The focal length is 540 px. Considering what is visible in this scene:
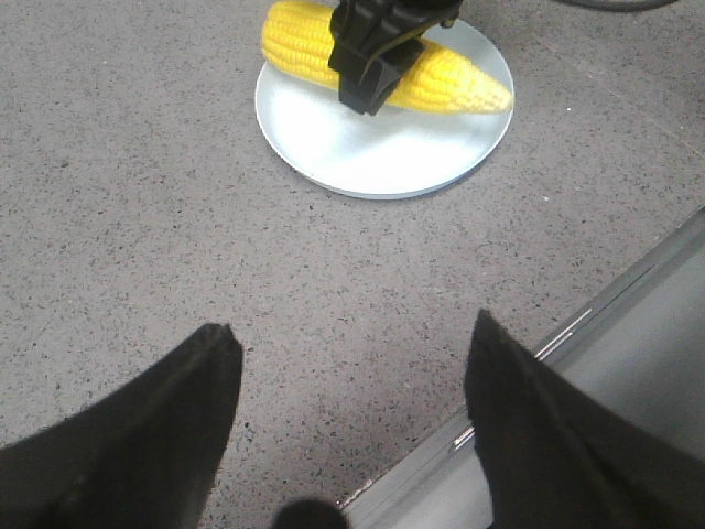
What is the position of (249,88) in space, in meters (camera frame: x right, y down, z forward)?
(-0.080, -0.117, 0.420)

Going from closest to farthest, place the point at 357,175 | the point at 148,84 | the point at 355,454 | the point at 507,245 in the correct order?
the point at 355,454 → the point at 507,245 → the point at 357,175 → the point at 148,84

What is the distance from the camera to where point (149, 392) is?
3.33 inches

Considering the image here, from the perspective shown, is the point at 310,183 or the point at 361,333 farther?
the point at 310,183

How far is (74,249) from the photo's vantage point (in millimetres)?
353

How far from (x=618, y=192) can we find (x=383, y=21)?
19.2 cm

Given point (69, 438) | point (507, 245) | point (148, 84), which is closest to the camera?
point (69, 438)

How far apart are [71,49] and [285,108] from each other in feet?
0.666

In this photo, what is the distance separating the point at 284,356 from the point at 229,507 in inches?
3.15

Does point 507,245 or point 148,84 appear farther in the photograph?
point 148,84

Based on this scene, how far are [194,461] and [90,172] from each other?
0.341 m

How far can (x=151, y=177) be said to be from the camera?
38.0cm

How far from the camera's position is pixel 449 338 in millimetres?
311

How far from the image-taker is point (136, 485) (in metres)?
0.076

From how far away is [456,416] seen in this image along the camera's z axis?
29.0 centimetres

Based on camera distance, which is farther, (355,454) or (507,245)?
(507,245)

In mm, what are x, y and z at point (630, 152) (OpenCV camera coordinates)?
(190, -60, 373)

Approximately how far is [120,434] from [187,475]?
0.024 meters

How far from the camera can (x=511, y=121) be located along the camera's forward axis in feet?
1.283

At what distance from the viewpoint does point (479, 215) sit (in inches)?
13.86

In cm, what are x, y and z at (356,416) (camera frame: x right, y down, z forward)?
(0.2, 9.5, 29.2)

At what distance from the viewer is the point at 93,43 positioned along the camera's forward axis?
1.492 ft

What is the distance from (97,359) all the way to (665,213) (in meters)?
0.359
